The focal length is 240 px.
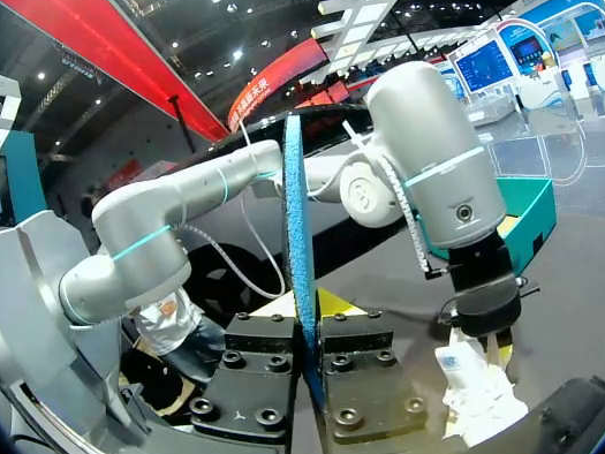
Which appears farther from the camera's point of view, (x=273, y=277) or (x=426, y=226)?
(x=273, y=277)

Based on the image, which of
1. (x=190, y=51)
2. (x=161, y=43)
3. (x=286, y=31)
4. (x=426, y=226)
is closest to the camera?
(x=426, y=226)

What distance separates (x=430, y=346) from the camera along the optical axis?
0.428 meters

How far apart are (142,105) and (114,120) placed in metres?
1.013

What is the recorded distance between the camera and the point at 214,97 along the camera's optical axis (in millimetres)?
6160

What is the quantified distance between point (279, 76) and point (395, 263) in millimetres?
6510

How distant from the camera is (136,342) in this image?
5.042ft

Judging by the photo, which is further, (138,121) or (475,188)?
(138,121)

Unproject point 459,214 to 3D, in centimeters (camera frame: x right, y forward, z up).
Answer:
(14.0, 18.7, 0.8)

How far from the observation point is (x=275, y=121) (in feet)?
8.093

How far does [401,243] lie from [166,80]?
20.803 feet

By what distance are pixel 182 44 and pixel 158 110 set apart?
6.876 feet

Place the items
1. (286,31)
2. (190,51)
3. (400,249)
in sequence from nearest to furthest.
(400,249), (190,51), (286,31)

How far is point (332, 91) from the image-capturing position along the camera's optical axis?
6.283 meters

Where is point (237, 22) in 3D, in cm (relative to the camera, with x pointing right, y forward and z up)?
(-159.0, 413.2, 476.3)

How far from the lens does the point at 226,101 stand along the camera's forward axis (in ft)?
20.949

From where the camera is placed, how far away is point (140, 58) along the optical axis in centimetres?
347.4

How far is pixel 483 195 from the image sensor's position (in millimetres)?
175

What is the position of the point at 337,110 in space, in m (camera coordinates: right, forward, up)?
(0.382, 2.479, 1.292)

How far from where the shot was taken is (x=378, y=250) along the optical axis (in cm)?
98.5

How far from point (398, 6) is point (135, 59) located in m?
7.494

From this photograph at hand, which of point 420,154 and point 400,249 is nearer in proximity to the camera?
point 420,154

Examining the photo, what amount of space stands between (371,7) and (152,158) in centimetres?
760.3
